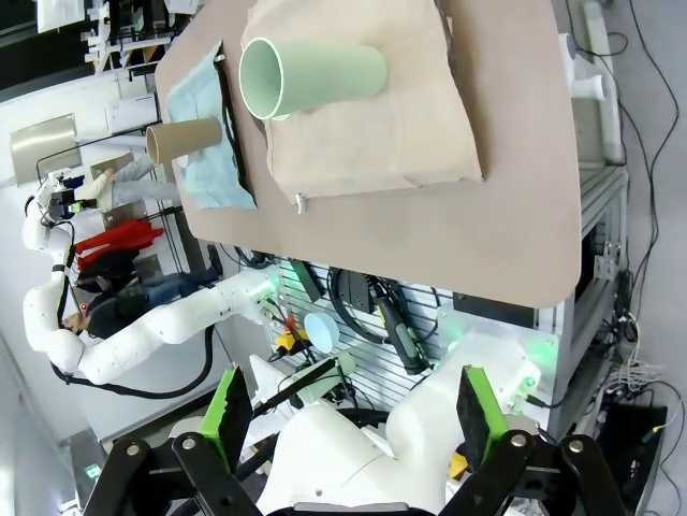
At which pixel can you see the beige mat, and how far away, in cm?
(376, 119), 45.9 cm

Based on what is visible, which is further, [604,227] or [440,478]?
[604,227]

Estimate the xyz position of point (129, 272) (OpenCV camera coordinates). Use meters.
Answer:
(-2.419, 0.060, 3.844)

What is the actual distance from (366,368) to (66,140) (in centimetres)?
413.4

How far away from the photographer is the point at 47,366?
11.548ft

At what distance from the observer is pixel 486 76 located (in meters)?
0.349

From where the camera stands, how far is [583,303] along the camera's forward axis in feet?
3.120

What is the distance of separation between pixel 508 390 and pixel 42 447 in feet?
16.257

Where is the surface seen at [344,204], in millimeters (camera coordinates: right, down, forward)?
(-7, -96, 596)

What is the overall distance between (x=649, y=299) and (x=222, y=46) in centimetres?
137.2

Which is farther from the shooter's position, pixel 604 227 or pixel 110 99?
pixel 110 99

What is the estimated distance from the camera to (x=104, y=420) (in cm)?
406.3

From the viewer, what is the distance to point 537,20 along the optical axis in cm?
28.3

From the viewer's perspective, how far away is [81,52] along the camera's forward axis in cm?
292.7

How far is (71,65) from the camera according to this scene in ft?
9.541

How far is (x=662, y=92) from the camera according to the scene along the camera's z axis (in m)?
0.753

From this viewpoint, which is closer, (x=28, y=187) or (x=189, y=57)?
(x=189, y=57)

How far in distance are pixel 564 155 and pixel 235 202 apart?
0.707 metres
